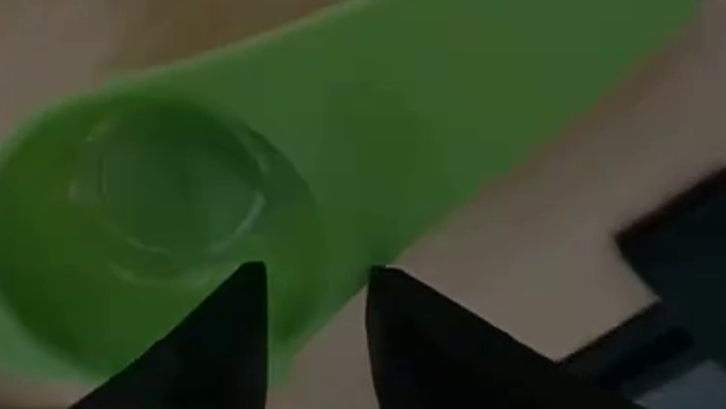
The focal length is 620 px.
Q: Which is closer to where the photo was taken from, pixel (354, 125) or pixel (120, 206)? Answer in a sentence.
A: Pixel (354, 125) is closer.
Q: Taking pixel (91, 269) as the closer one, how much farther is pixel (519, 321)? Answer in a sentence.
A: My estimate is 1.3 in.
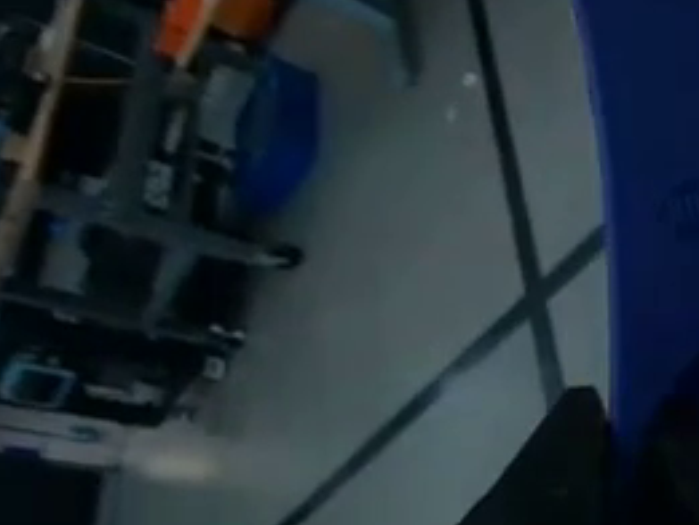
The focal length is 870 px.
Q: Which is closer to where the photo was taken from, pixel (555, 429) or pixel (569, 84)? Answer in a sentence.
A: Pixel (555, 429) is closer.
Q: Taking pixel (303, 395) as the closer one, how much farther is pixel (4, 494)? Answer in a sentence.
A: My estimate is 71.9 in.
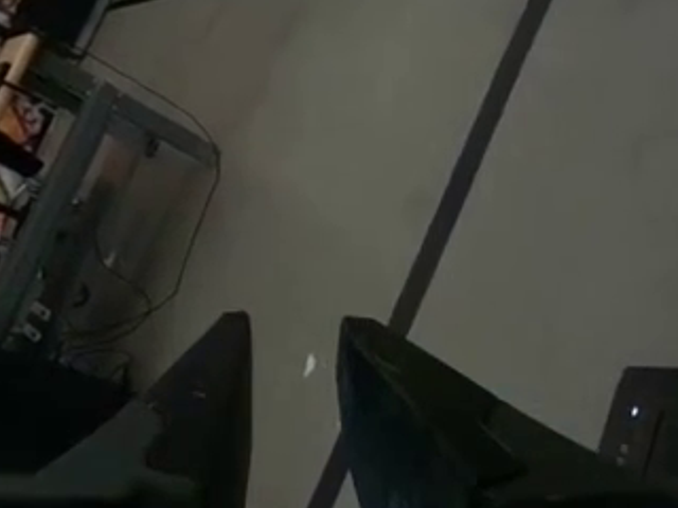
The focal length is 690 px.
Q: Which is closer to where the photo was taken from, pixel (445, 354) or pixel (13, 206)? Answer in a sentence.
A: Pixel (445, 354) is closer.
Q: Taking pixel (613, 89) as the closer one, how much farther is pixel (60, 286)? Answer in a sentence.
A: My estimate is 44.9 in.
